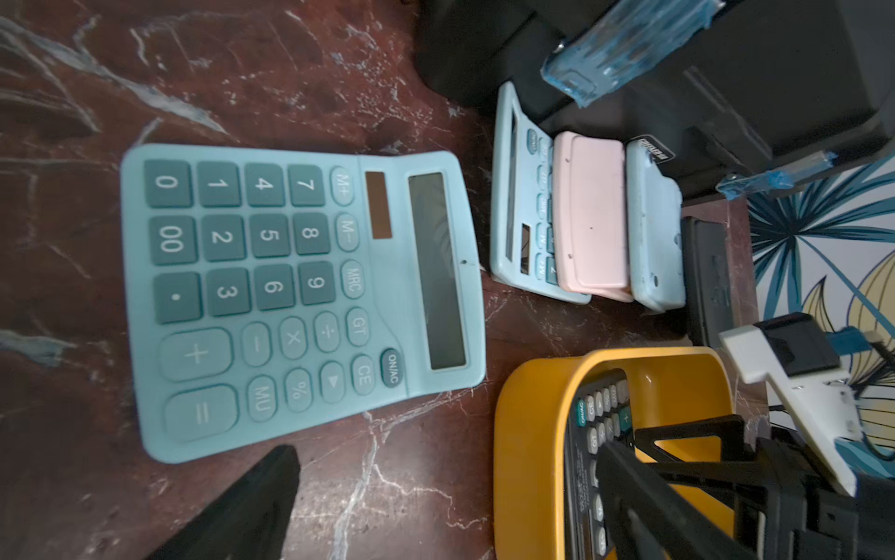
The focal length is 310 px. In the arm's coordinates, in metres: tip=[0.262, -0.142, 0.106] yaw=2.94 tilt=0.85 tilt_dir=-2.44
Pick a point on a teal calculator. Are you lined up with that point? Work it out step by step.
Teal calculator: at (291, 291)
Spot straight below the gripper: (365, 411)
Gap right in the image ≈ -0.036 m
Gap up in the image ≈ 0.053 m
Image right, in the arm's axes = (cos(yaw), sin(yaw)) = (cos(2.94), sin(2.94)) = (-0.980, 0.200)
Image up, in the arm's axes = (-sin(yaw), cos(yaw)) = (-0.200, -0.980)
Move = gap right * image right + gap up * image up = -0.036 * (-0.980, 0.200) + 0.053 * (-0.200, -0.980) = (0.025, -0.059) m
New position = tip + move = (0.262, -0.142) + (0.025, -0.059) = (0.287, -0.201) m
Distance to move = sqrt(0.025^2 + (-0.059)^2) = 0.064 m
Lined up (within 0.02 m)? 0.064 >= 0.02, so no
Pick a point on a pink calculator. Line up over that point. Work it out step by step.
Pink calculator: at (588, 213)
Spot straight below the gripper: (365, 411)
Gap right in the image ≈ 0.162 m
Gap up in the image ≈ 0.119 m
Image right, in the arm's axes = (cos(yaw), sin(yaw)) = (cos(2.94), sin(2.94)) = (-0.980, 0.200)
Image up, in the arm's axes = (-sin(yaw), cos(yaw)) = (-0.200, -0.980)
Move = gap right * image right + gap up * image up = 0.162 * (-0.980, 0.200) + 0.119 * (-0.200, -0.980) = (-0.183, -0.084) m
New position = tip + move = (0.262, -0.142) + (-0.183, -0.084) = (0.079, -0.226) m
Distance to move = sqrt((-0.183)^2 + (-0.084)^2) = 0.201 m
Already lined up (within 0.02 m)? 0.201 >= 0.02, so no
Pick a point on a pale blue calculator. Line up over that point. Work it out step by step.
Pale blue calculator: at (654, 228)
Spot straight below the gripper: (365, 411)
Gap right in the image ≈ 0.214 m
Gap up in the image ≈ 0.111 m
Image right, in the arm's axes = (cos(yaw), sin(yaw)) = (cos(2.94), sin(2.94)) = (-0.980, 0.200)
Image up, in the arm's axes = (-sin(yaw), cos(yaw)) = (-0.200, -0.980)
Move = gap right * image right + gap up * image up = 0.214 * (-0.980, 0.200) + 0.111 * (-0.200, -0.980) = (-0.232, -0.066) m
New position = tip + move = (0.262, -0.142) + (-0.232, -0.066) = (0.030, -0.208) m
Distance to move = sqrt((-0.232)^2 + (-0.066)^2) = 0.241 m
Already lined up (within 0.02 m)? 0.241 >= 0.02, so no
